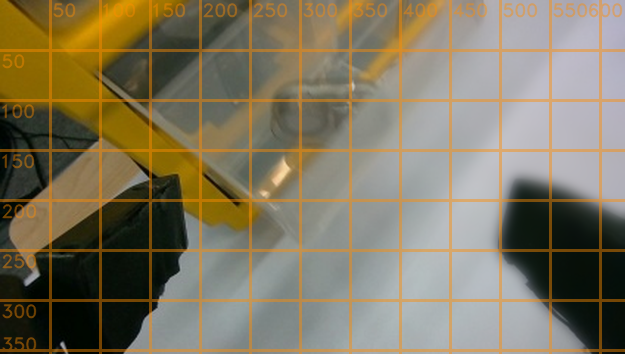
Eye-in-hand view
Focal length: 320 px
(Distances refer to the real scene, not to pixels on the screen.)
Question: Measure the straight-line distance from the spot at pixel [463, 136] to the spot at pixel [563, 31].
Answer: 0.170m.

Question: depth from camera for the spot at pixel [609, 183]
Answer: 0.272m.

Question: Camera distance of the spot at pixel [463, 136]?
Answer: 0.305m.

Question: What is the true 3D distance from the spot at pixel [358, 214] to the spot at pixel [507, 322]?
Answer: 0.140m.

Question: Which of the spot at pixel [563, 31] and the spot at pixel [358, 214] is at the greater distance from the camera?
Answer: The spot at pixel [563, 31].

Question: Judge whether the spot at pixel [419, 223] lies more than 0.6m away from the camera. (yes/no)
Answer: No.

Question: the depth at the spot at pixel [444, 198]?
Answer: 0.285m.

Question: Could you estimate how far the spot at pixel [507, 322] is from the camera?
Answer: 0.243m.

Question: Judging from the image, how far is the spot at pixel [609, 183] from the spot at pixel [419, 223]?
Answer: 0.165m.

